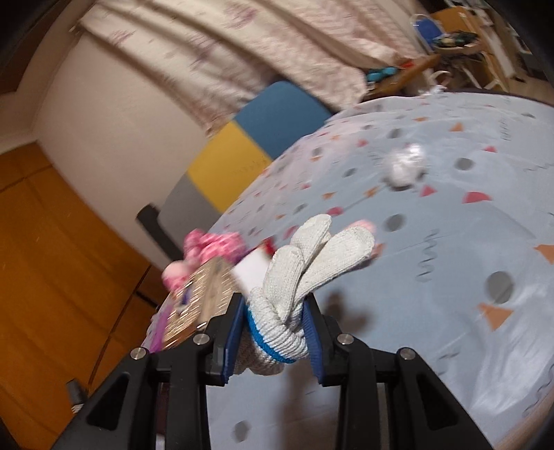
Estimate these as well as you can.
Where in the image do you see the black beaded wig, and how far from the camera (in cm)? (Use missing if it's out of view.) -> missing
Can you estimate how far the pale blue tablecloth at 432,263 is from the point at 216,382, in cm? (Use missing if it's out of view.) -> The distance is about 21.5cm.
